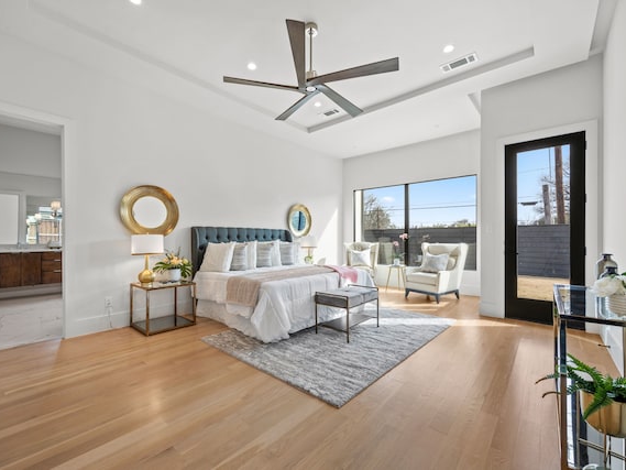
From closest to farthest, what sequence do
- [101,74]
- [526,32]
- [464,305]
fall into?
[526,32] → [101,74] → [464,305]

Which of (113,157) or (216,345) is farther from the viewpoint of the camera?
(113,157)

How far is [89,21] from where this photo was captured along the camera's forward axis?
2.83 meters

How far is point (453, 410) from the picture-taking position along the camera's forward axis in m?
2.02

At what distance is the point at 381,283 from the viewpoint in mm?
7068

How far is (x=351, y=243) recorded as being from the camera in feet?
23.3

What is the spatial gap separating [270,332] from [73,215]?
2.64 meters

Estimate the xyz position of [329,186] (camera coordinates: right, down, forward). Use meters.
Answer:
(0.39, -1.18, 7.32)

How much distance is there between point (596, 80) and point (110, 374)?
19.3 feet

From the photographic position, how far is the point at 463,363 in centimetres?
274

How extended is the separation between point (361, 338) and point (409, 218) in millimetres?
4071

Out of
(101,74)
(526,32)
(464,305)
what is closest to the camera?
(526,32)

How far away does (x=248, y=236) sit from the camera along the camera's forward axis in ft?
17.3

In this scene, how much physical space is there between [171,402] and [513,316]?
13.9 ft

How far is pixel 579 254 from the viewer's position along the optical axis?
143 inches

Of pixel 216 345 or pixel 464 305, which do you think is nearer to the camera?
pixel 216 345

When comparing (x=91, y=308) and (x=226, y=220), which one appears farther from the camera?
(x=226, y=220)

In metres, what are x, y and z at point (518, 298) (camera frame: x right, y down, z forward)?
(2.77, 0.86, 4.10)

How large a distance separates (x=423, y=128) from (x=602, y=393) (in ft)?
17.2

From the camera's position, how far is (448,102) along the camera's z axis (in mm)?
4507

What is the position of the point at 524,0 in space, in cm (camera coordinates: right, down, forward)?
(185, -205, 266)

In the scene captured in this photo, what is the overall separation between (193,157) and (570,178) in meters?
5.09

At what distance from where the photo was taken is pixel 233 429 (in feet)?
5.87
